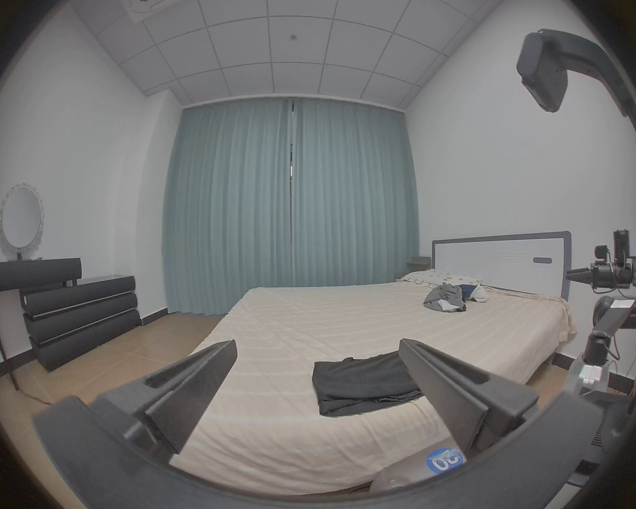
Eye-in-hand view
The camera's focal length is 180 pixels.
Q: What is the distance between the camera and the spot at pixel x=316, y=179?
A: The depth is 2.02 m.
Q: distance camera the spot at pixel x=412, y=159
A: The depth is 2.16 m.
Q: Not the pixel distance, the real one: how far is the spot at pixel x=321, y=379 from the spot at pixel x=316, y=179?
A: ~2.04 m
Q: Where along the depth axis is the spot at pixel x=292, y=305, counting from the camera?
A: Its depth is about 1.09 m.
